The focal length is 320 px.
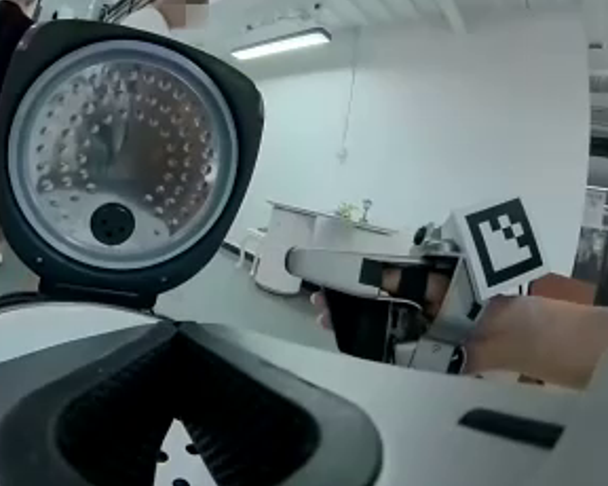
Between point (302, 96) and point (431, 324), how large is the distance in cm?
341.9

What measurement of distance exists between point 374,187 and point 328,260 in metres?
2.719

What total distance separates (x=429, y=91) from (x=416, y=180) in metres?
0.730

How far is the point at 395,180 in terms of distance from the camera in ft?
9.085

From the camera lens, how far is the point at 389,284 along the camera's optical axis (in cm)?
25.9

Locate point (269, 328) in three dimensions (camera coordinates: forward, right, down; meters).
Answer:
(2.157, -0.207, 0.560)

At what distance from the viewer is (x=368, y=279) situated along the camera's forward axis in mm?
261

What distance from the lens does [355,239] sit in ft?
8.269

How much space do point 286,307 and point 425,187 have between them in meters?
1.416

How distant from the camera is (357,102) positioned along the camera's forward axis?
9.648 ft

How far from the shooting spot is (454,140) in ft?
8.172

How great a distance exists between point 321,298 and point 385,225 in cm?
260.6

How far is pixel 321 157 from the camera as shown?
3.171 metres

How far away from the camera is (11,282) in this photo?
1.254 m

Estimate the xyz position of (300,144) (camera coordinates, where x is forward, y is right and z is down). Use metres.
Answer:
(3.305, 0.003, -1.001)

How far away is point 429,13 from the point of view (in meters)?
2.473

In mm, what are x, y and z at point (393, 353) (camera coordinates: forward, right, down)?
(279, 75, 90)
